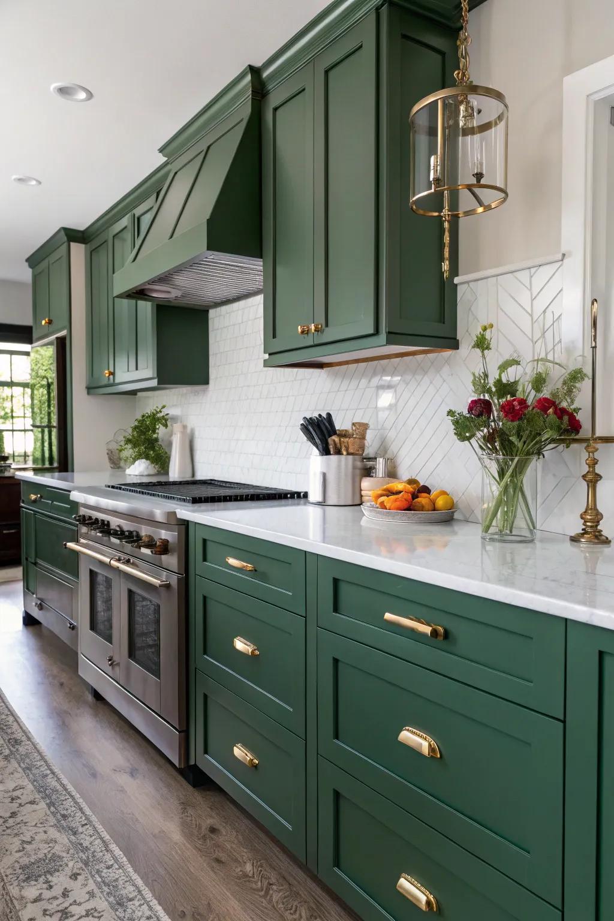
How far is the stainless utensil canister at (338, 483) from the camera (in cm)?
248.2
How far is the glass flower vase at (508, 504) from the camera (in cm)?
170.5
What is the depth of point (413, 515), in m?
2.023
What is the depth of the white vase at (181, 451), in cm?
406.2
